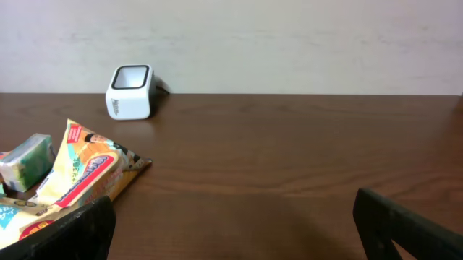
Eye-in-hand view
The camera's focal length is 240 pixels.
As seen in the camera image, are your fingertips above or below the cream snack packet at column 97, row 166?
In the camera image, the fingertips are below the cream snack packet at column 97, row 166.
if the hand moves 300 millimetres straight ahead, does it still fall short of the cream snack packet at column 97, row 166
no
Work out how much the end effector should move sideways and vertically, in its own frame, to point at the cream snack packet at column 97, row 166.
You'd move 162 millimetres to the left and 88 millimetres down.
